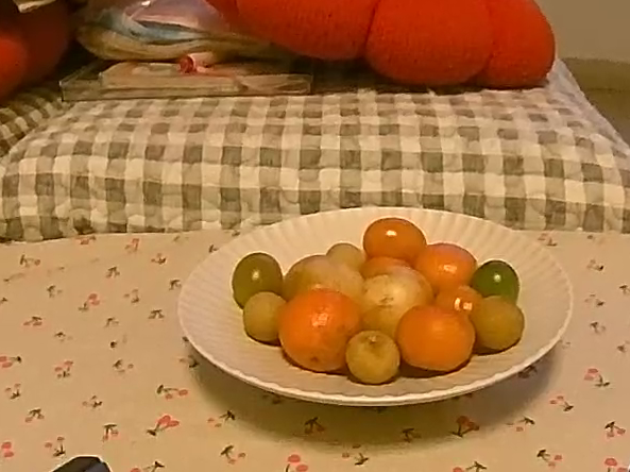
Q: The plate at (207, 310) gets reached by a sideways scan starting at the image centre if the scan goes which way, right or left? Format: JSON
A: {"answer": "left"}
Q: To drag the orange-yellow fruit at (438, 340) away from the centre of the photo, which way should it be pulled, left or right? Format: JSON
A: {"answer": "right"}
